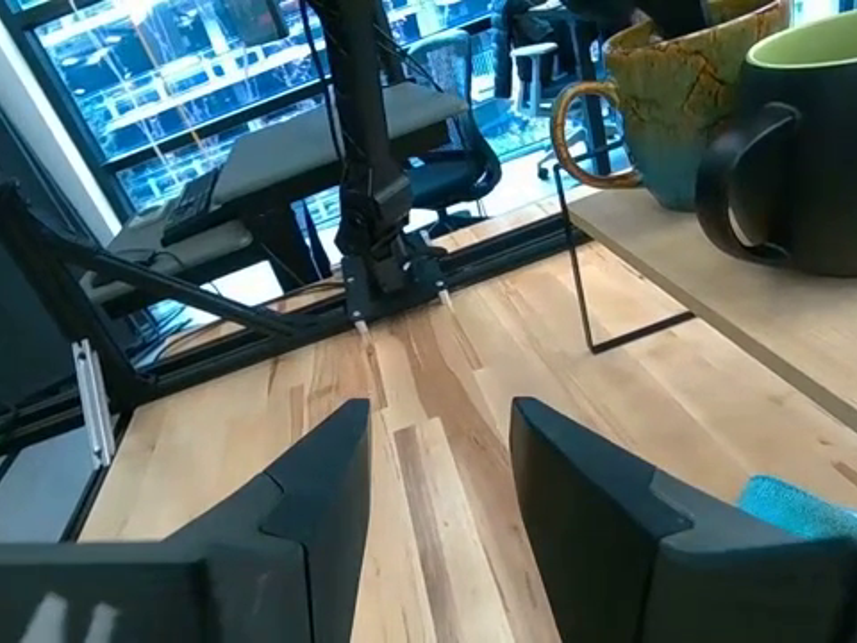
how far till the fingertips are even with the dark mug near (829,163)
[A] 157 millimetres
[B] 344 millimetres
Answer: A
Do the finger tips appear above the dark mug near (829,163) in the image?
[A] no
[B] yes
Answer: A
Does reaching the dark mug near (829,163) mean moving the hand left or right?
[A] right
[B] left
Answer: A
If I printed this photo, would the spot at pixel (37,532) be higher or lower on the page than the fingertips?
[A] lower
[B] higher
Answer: A
